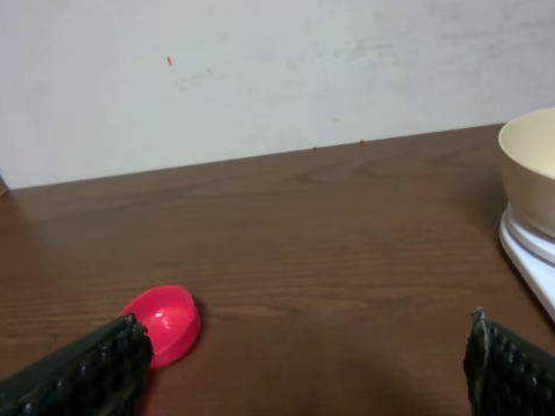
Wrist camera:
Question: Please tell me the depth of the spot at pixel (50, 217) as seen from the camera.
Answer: 56.3 centimetres

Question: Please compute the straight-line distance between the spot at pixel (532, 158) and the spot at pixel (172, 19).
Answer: 47.9 centimetres

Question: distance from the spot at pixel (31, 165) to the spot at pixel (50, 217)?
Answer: 15.0 centimetres

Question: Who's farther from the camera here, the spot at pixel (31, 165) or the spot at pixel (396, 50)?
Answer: the spot at pixel (31, 165)

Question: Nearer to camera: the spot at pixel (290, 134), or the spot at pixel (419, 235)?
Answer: the spot at pixel (419, 235)

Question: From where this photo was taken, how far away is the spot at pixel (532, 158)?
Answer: 33.5 centimetres

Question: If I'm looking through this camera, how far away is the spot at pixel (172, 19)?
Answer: 52.6 centimetres

